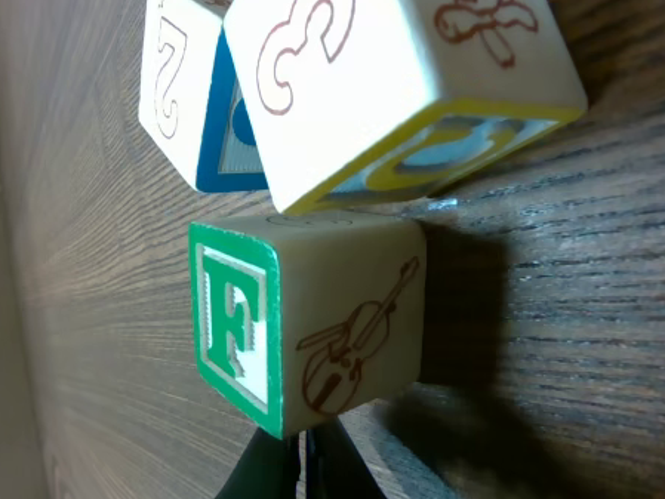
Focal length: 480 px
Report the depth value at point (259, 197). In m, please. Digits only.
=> 0.121
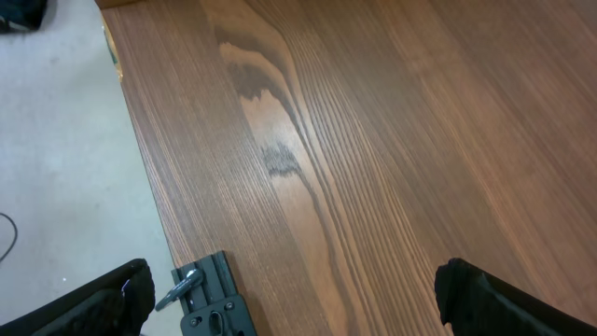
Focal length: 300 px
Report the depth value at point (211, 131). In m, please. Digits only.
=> 0.412
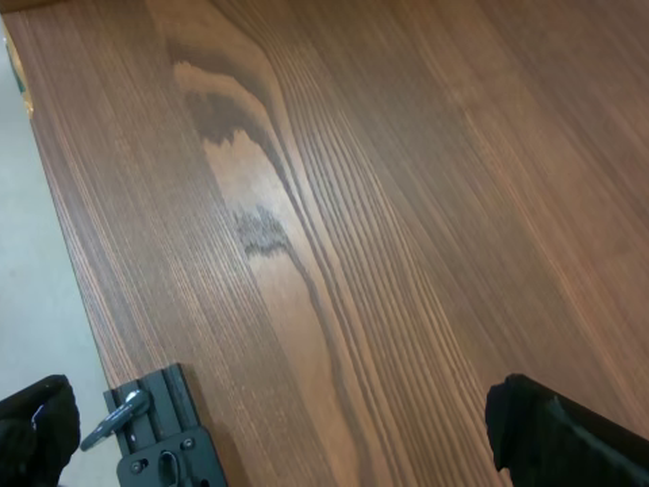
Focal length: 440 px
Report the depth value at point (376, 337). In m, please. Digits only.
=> 0.395
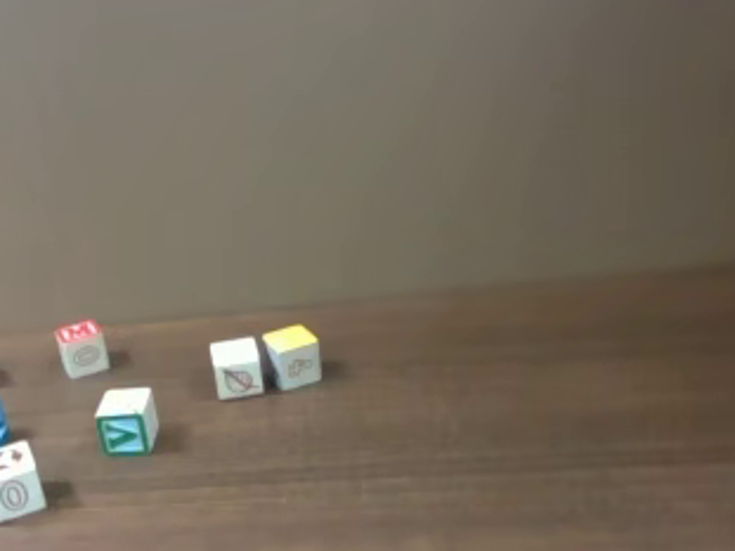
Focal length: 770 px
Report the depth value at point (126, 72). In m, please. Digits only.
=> 0.545
